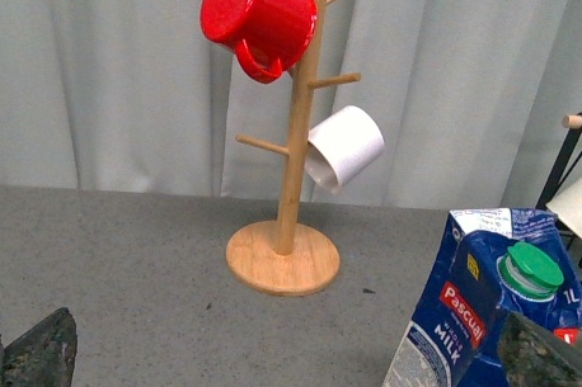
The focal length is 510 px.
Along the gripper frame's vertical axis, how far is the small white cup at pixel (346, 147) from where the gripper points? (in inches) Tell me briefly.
Go 4.2 in down.
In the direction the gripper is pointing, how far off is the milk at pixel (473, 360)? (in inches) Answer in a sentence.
Along where the gripper points, the separation between its tips and the milk at pixel (473, 360) is 5.1 in.
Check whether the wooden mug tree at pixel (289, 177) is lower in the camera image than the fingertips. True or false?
False.
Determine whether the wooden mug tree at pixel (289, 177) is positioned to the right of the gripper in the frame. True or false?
true
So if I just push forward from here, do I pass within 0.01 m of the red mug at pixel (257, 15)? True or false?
false
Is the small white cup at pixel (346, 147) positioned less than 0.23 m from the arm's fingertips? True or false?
false
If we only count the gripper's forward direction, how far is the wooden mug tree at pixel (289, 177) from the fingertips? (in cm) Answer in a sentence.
Along the tool axis, the wooden mug tree at pixel (289, 177) sits beyond the tool tip by 39.6 cm.
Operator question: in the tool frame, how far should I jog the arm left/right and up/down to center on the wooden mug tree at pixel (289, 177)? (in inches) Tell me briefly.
You'd move 1.7 in right and 5.5 in down.
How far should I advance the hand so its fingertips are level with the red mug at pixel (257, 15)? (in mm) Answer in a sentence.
The red mug at pixel (257, 15) lies ahead of the gripper tips, along the gripper axis, by 329 mm.
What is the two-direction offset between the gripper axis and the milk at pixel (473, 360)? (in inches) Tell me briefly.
Move the gripper 4.8 in right and 5.3 in down.
